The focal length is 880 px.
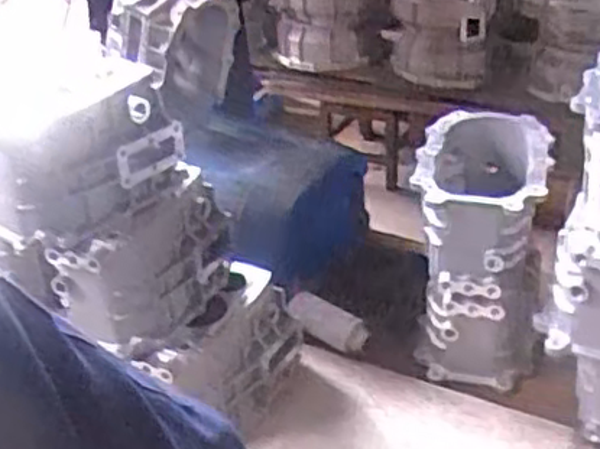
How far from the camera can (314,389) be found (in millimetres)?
1315

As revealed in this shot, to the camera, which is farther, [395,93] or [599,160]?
[395,93]

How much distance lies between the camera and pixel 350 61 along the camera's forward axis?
2656mm

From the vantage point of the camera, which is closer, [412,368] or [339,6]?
[412,368]

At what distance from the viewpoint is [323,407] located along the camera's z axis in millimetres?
1288

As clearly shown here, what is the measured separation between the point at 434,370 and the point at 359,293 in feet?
0.769

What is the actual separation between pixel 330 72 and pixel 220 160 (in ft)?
4.175

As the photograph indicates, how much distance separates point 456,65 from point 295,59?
1.587ft

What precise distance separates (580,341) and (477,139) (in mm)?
401

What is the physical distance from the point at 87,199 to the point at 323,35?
1639 millimetres

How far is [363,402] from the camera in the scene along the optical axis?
1.270 m

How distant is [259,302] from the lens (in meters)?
1.276

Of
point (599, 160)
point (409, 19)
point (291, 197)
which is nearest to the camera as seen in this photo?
point (599, 160)

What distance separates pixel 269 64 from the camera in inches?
110.31

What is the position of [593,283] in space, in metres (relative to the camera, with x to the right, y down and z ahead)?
(0.347, 0.070, 1.041)

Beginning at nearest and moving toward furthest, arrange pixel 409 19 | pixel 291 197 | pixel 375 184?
pixel 291 197, pixel 409 19, pixel 375 184

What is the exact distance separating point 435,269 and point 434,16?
4.373 ft

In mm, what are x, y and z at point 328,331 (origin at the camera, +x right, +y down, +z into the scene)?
(46, 171, 1409)

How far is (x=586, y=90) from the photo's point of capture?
0.994 metres

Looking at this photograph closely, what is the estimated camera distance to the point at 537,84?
244.4 cm

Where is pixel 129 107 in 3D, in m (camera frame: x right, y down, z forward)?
(-0.219, -0.150, 1.126)

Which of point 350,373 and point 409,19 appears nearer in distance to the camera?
point 350,373

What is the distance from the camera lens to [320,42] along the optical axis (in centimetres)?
263.8
